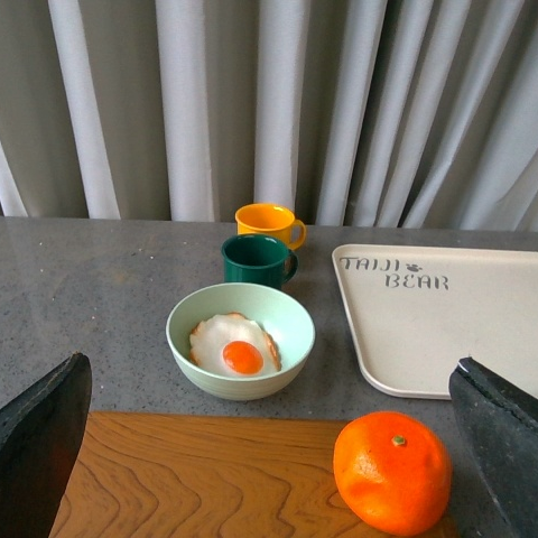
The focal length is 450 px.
Input: The orange on the left side of the tool?
A) No
B) Yes
Output: A
Input: Compute the distance along the gripper's forward axis from the finger tips to the orange.
A) 4 centimeters
B) 20 centimeters
C) 9 centimeters
Output: C
Input: In the robot's wrist image, does the tool tip move up or down to aim at the orange?
A) up
B) down
Output: B
